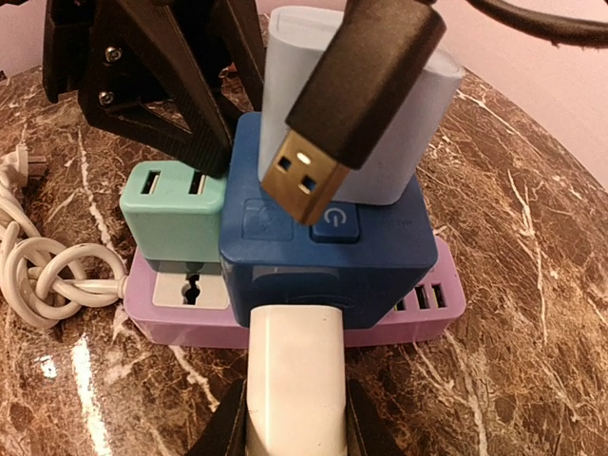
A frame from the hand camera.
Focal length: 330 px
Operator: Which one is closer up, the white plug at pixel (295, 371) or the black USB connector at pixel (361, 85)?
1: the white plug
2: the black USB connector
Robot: 2: the black USB connector
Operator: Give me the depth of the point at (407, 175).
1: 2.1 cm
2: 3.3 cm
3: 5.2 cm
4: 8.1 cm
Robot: 4: 8.1 cm
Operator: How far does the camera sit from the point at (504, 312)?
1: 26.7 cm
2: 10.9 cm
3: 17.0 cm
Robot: 3: 17.0 cm
